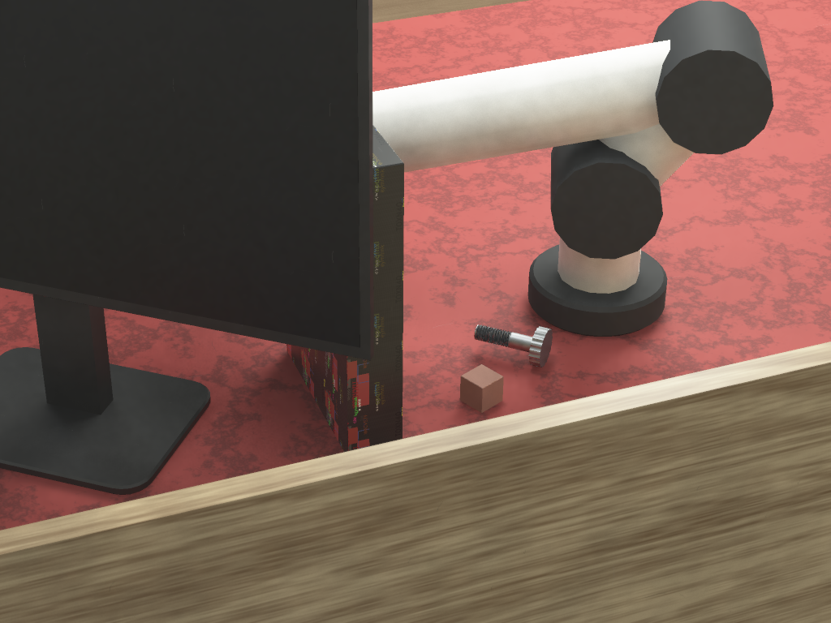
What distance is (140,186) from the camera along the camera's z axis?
1.405m

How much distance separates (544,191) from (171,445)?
0.615 meters

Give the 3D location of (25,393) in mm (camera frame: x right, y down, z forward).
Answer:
(-362, 77, 1594)

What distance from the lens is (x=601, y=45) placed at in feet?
7.540

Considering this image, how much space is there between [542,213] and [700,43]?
396 millimetres

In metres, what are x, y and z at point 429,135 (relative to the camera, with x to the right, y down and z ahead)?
(0.013, -0.164, 1.600)

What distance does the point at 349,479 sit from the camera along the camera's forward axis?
971 millimetres

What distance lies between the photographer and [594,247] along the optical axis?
5.439 ft

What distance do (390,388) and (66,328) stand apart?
0.965 ft

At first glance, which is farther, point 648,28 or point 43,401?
point 648,28

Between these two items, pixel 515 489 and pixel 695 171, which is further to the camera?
pixel 695 171

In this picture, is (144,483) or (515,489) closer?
(515,489)

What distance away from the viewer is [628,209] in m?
1.633

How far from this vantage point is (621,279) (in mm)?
1702

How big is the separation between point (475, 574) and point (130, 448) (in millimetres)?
559

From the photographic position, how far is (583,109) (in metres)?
1.588

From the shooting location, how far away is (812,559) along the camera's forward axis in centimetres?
116.1

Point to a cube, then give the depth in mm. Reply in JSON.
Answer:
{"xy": [481, 388], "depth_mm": 1578}
